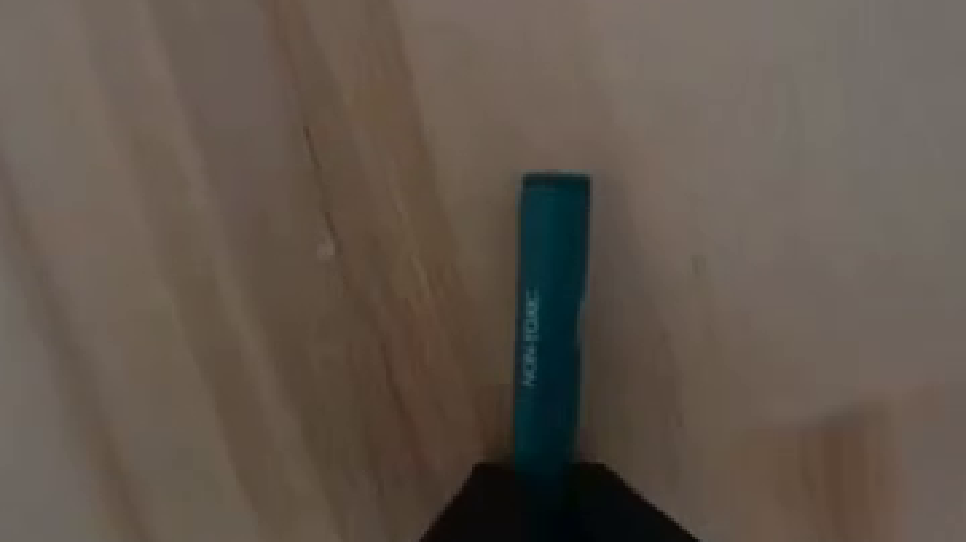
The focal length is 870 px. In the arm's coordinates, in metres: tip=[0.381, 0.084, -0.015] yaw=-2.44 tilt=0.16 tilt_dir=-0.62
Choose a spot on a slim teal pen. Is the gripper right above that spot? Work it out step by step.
Slim teal pen: at (551, 301)
Going straight down, the gripper lands at: (558, 510)
Gap right in the picture: about -0.002 m
Gap up in the picture: about 0.028 m
Picture right, in the arm's axes = (cos(yaw), sin(yaw)) = (cos(-2.44), sin(-2.44)) = (-0.764, -0.645)
Picture up, in the arm's axes = (-sin(yaw), cos(yaw)) = (0.645, -0.764)
Move = gap right * picture right + gap up * picture up = -0.002 * (-0.764, -0.645) + 0.028 * (0.645, -0.764) = (0.020, -0.020) m
Target = tip + move = (0.381, 0.084) + (0.020, -0.020) = (0.401, 0.064) m
Length of the move = sqrt(0.020^2 + (-0.020)^2) = 0.028 m
Lined up (within 0.02 m)? 0.028 >= 0.02, so no
